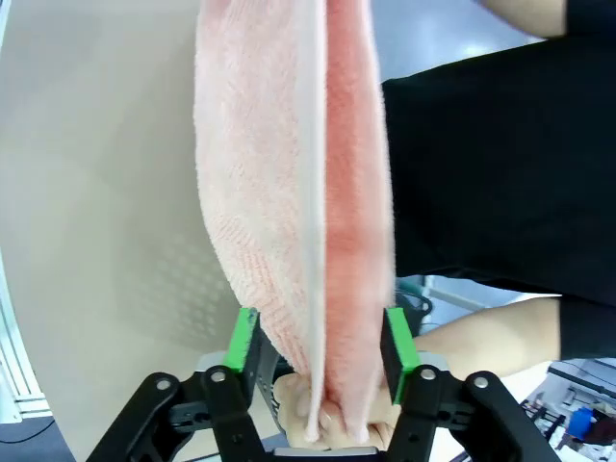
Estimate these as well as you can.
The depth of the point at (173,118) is 46.4 centimeters.
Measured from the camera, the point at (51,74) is 36.0 centimeters away.
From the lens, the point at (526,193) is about 39.2 centimeters away.
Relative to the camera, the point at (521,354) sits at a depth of 38.0 centimeters.
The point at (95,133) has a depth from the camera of 41.2 centimeters.
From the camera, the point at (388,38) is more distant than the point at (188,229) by 117.5 centimeters.
